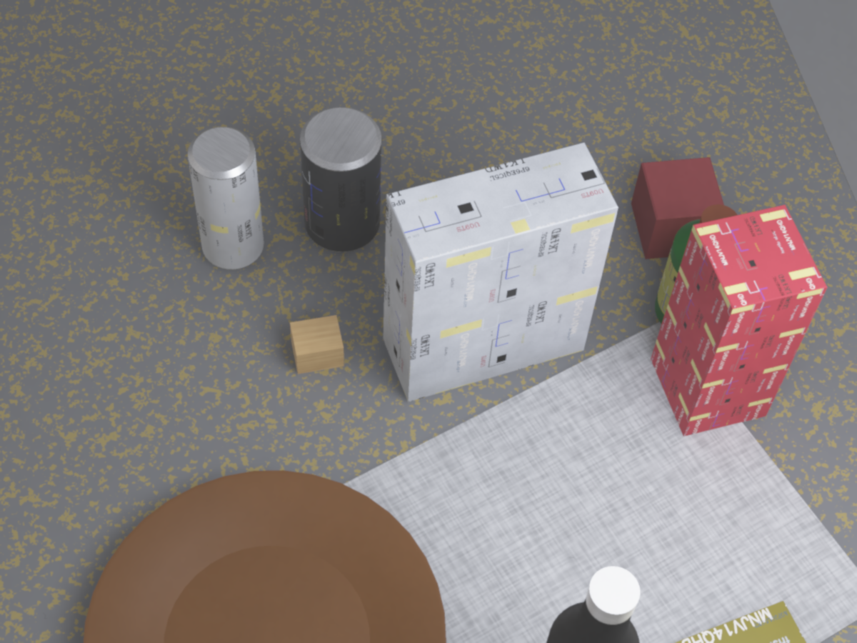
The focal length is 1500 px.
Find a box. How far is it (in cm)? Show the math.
Pixel: (494, 268)
Opposite edges: (384, 301), (609, 242)
Size in pixels = sqrt((609 - 384)^2 + (301 - 242)^2) = 233 px
Actual size: about 18.5 cm
Distance = focal length * actual size / size in pixels = 1500 * 18.5 / 233 = 119.1 cm
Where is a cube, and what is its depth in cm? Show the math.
Pixel: (671, 200)
Opposite edges: (634, 215), (720, 193)
Size in pixels = sqrt((720 - 634)^2 + (215 - 193)^2) = 89 px
Actual size: about 7.9 cm
Distance = focal length * actual size / size in pixels = 1500 * 7.9 / 89 = 133.1 cm
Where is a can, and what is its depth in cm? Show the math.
Pixel: (226, 196)
Opposite edges: (195, 202), (258, 194)
Size in pixels = sqrt((258 - 195)^2 + (202 - 194)^2) = 64 px
Actual size: about 5.2 cm
Distance = focal length * actual size / size in pixels = 1500 * 5.2 / 64 = 121.9 cm
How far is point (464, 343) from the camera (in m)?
1.17
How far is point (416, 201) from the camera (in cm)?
107.9
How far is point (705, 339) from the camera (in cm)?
111.4
